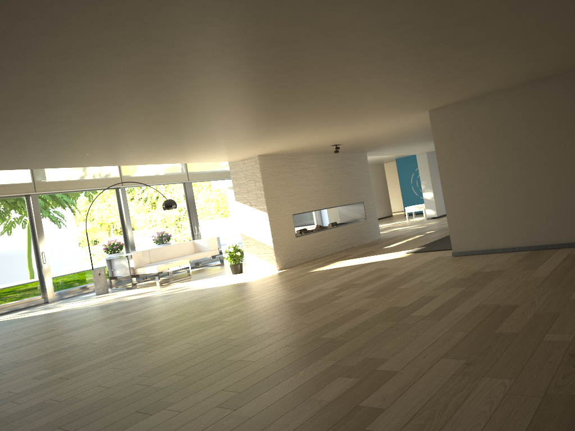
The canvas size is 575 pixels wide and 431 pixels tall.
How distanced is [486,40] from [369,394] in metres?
2.69

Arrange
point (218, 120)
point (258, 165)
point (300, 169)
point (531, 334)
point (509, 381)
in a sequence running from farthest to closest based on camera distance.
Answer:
point (300, 169) > point (258, 165) > point (218, 120) > point (531, 334) > point (509, 381)

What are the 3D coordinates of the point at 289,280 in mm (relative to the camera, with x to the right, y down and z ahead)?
(27, 995, 6952)

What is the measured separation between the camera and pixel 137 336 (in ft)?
15.9

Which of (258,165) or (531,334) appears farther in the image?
(258,165)

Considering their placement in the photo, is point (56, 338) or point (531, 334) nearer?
point (531, 334)

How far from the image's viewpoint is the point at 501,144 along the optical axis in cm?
605

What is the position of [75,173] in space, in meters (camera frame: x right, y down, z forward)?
(-4.26, -0.72, 10.01)

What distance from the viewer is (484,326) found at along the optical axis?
10.7 feet

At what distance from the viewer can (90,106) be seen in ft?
11.9

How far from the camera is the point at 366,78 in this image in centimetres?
420

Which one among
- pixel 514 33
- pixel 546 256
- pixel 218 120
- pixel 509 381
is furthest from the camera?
pixel 546 256

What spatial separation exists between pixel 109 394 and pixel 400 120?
536 centimetres

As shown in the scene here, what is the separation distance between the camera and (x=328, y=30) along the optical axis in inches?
113

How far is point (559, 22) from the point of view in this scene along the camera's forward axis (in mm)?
3530

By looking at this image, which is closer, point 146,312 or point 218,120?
point 218,120

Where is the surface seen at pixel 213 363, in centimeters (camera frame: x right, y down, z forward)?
(-51, 108, 346)

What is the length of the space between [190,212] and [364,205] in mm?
4301

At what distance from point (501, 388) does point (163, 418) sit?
1681 millimetres

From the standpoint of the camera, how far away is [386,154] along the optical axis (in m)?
12.6

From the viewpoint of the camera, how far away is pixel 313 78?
12.9ft

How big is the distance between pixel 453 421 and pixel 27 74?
109 inches

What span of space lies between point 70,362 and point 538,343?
3.61m
